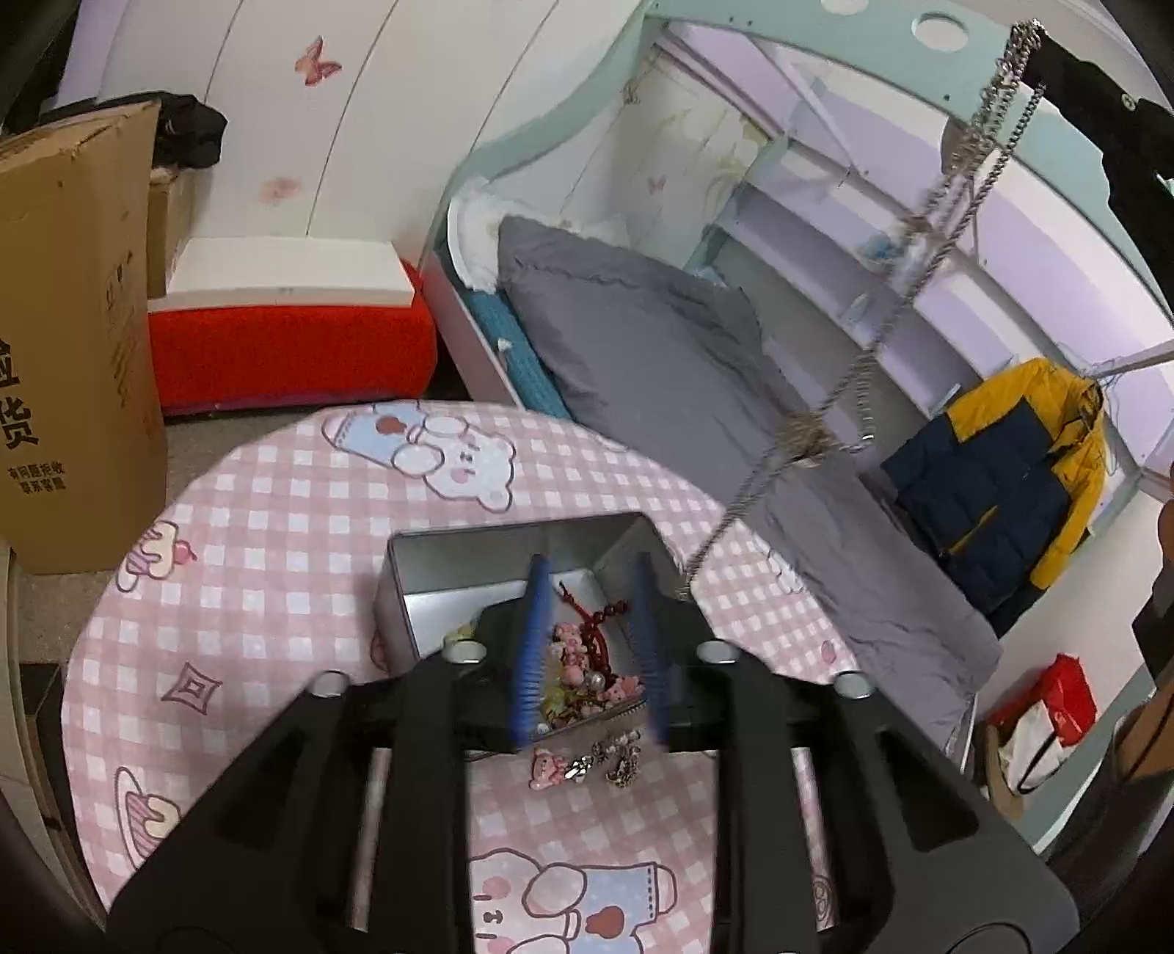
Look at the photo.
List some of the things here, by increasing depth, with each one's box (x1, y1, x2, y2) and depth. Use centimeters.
1. pink bear keychain: [529, 749, 567, 791]; 18.2 cm
2. gray metal box: [374, 513, 680, 675]; 21.2 cm
3. white board: [149, 236, 415, 311]; 77.1 cm
4. red stool: [149, 262, 437, 415]; 81.7 cm
5. gray blanket: [499, 218, 1000, 746]; 106.6 cm
6. white pillow: [447, 176, 630, 293]; 111.4 cm

